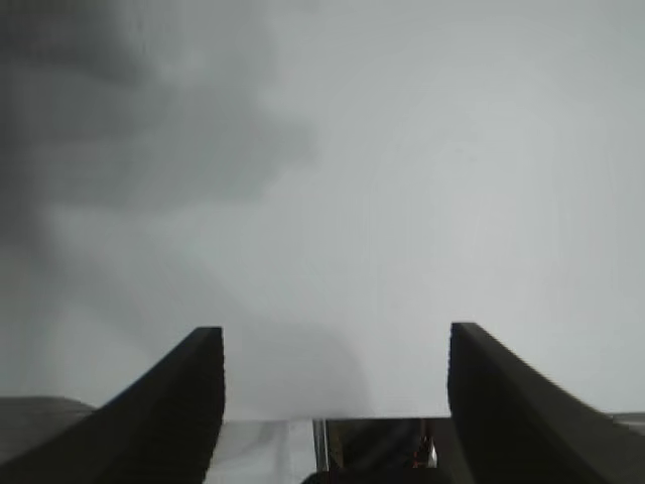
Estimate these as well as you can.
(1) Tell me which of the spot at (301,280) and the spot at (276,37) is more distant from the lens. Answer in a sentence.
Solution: My answer is the spot at (301,280).
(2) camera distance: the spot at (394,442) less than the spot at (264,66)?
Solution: No
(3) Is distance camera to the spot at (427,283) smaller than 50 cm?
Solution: Yes
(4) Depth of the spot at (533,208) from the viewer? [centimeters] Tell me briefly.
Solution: Close to 28.9 cm.
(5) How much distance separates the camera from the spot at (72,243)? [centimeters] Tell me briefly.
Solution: Somewhere near 27.9 cm.
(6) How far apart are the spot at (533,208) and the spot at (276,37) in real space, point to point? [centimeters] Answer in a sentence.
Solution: I get 16.6 cm.
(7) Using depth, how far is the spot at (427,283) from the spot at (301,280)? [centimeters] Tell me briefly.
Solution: Straight line: 7.3 cm.
